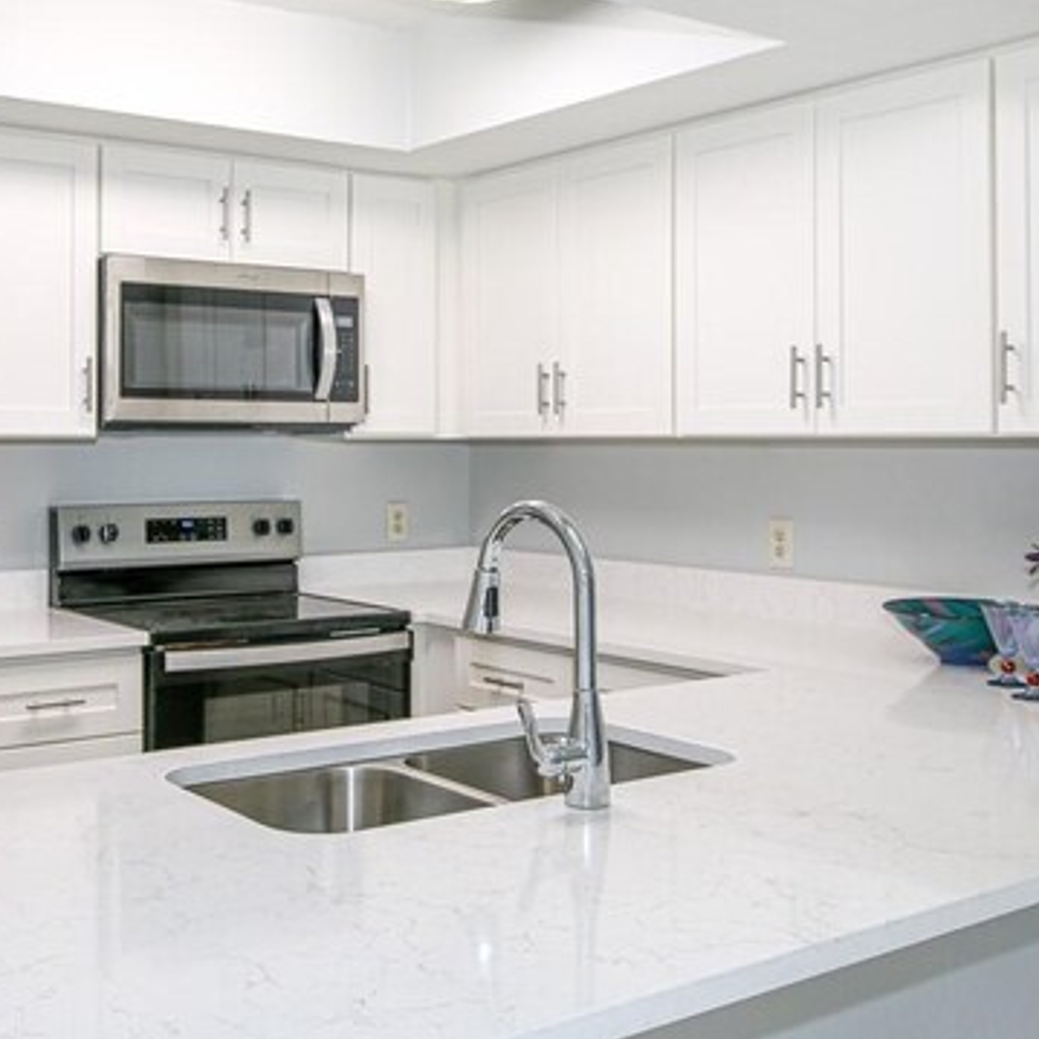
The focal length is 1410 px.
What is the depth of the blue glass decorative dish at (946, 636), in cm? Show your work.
Edge pixels: (883, 609), (985, 613)
Real span ≈ 19.4 cm
Apparent span = √((985 - 883)² + (613 - 609)²) = 102 px
Distance from the camera = focal length · real span / apparent span = 1410 · 19.4 / 102 = 268.2 cm
